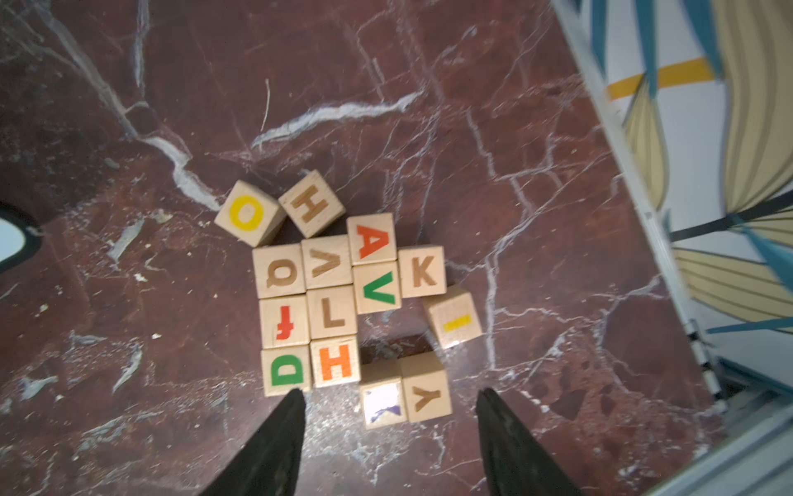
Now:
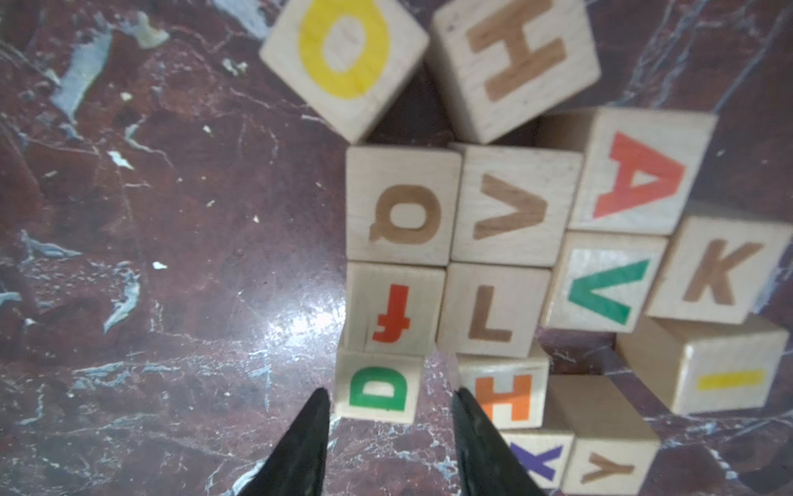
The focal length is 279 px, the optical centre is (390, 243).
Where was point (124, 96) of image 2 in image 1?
[147, 245]
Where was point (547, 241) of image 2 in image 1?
[345, 272]
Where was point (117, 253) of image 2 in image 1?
[130, 333]
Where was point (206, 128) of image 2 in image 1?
[189, 253]
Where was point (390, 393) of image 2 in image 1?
[293, 371]
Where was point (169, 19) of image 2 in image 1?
[173, 209]
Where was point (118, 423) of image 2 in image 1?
[109, 477]
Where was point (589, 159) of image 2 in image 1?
[350, 236]
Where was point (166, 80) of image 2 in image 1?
[169, 235]
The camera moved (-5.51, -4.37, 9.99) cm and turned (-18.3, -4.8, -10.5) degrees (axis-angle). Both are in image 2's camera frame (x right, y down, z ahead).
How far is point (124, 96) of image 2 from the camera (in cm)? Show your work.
Same point in image 1: (147, 245)
Lens distortion: small, but non-square pixels can throw off triangulation
Depth ≈ 9.7 cm
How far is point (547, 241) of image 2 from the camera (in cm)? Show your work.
Same point in image 1: (345, 272)
Lens distortion: small
With the camera's turn undone = (345, 272) rotated by (18.3, 4.8, 10.5) degrees = (372, 176)
Parallax in x = 372 - 547 = -175 px
Pixels from centre = 372 - 390 = -18 px
Depth = (focal length · move right - pixels from centre · move ahead) / parallax = (279 · (-5.51) - (-18) · 9.99) / (-175) = (-1537.29 - (-179.82)) / (-175) = -1357.47 / (-175) = 7.8 cm
